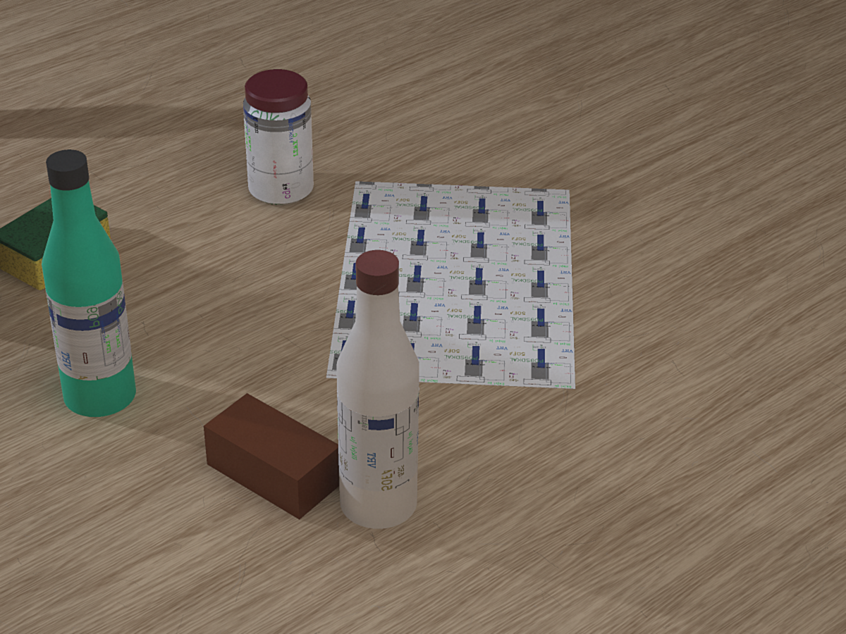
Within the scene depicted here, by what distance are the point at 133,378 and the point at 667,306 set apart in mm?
476

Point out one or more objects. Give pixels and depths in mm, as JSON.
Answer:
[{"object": "block", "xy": [272, 455], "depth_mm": 1270}, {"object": "bottle", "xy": [85, 296], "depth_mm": 1286}]

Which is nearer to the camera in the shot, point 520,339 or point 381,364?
point 381,364

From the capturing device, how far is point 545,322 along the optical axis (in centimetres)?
146.7

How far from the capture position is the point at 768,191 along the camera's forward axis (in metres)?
1.633

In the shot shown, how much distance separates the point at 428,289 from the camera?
1.502 metres

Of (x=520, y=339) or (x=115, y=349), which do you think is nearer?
(x=115, y=349)

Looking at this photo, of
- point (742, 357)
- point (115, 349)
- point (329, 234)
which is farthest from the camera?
point (329, 234)

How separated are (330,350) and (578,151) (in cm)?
39.8

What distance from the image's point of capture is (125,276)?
59.53 inches

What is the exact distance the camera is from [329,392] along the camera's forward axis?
1.391 m

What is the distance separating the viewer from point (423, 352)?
4.701 feet

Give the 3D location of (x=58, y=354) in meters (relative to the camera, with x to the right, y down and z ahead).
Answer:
(-0.293, 0.030, 1.339)

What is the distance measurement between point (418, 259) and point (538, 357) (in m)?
0.173

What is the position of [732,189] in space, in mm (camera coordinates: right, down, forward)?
(304, -125, 1635)

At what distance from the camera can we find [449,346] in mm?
1440

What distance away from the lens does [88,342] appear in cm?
131.4

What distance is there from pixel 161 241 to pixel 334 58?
1.228 ft
